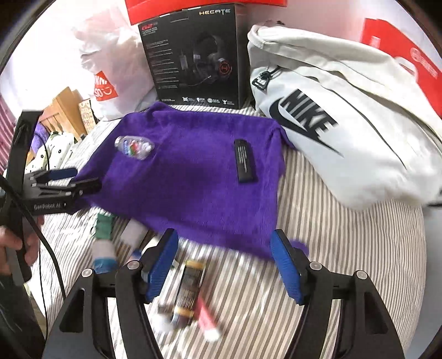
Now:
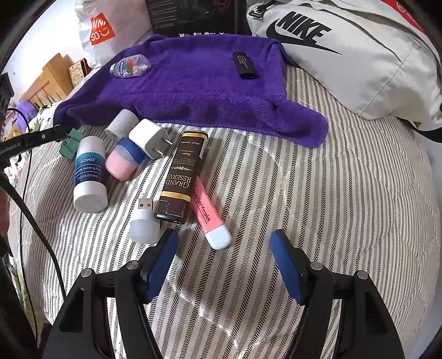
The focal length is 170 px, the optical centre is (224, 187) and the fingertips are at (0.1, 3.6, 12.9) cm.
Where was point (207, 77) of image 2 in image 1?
[207, 175]
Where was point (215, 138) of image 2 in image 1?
[212, 258]
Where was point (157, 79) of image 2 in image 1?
[160, 168]
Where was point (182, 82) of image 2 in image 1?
[183, 178]
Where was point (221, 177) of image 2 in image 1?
[216, 293]
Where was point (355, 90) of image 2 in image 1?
[351, 192]
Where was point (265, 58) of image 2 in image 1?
[265, 151]
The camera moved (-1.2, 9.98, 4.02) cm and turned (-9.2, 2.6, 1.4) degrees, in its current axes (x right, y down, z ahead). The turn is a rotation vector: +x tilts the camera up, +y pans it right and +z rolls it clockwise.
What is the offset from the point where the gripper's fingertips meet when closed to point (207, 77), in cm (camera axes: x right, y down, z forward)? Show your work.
Match in image 1: (207, 175)
Lens distortion: too large to triangulate
Depth by eye ≈ 19.6 cm
Right of the camera ≈ -2.4 cm
Down from the camera ≈ -15.1 cm
From the fingertips = (right, down, depth) − fingertips = (-2.4, -15.1, 19.6) − (0.1, 3.6, 12.9) = (-2.5, -18.7, 6.7) cm
Between the fingers? no
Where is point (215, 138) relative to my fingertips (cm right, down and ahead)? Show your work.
Match in image 1: (212, 258)
Lens distortion: too large to triangulate
Depth by eye ≈ 15.7 cm
Right of the camera ≈ -0.9 cm
Down from the camera ≈ -4.7 cm
From the fingertips = (right, down, depth) − fingertips = (-0.9, -4.7, 15.7) − (0.1, 3.6, 12.9) = (-1.0, -8.3, 2.8) cm
Between the fingers? no
